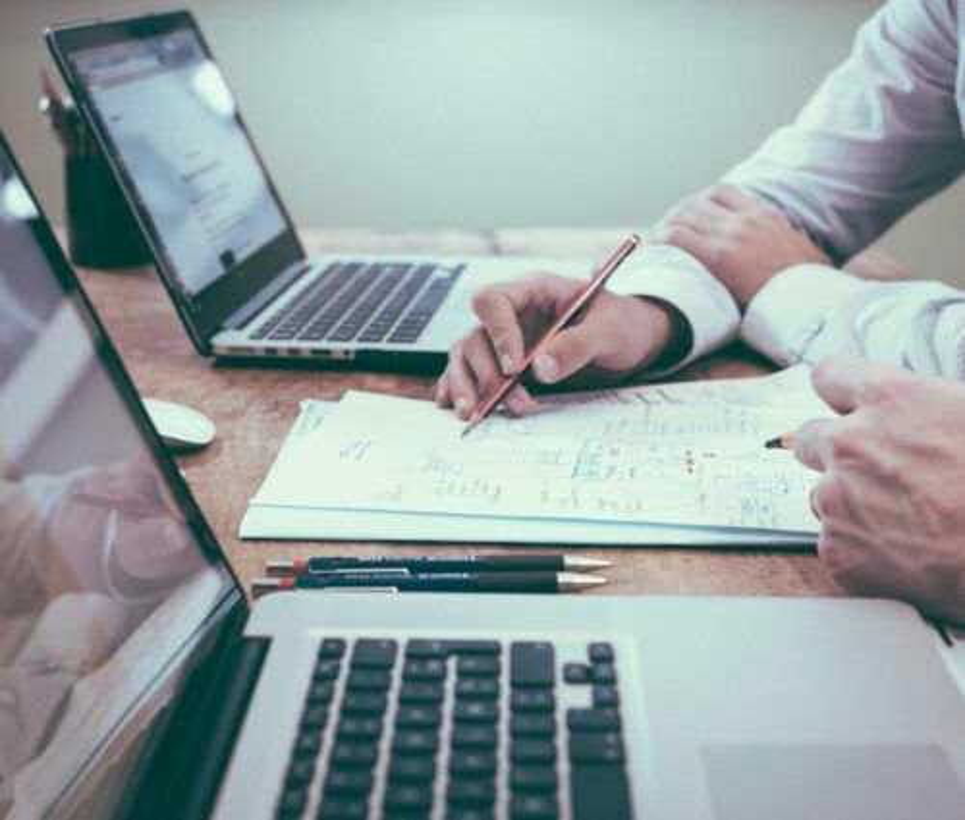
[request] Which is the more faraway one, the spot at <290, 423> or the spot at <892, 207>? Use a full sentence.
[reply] Checking the spot at <290, 423> against the spot at <892, 207>, the farther from the camera turns out to be the spot at <892, 207>.
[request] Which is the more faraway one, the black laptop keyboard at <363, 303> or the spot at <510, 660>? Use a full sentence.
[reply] Checking the black laptop keyboard at <363, 303> against the spot at <510, 660>, the farther from the camera turns out to be the black laptop keyboard at <363, 303>.
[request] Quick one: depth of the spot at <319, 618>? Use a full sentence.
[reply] The spot at <319, 618> sits 24 inches from the camera.
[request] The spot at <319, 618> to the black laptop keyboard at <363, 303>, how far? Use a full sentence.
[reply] The actual distance between the spot at <319, 618> and the black laptop keyboard at <363, 303> is close to 16 inches.
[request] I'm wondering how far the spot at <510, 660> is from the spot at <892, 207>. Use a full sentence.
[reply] The direct distance between the spot at <892, 207> and the spot at <510, 660> works out to 26 inches.
